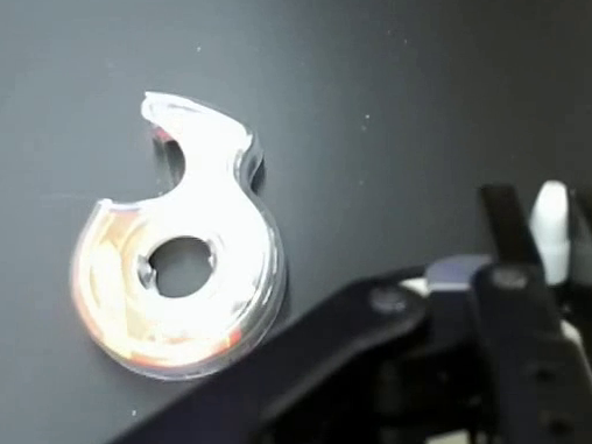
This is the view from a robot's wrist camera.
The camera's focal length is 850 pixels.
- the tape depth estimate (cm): 27.9
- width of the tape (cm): 6.7
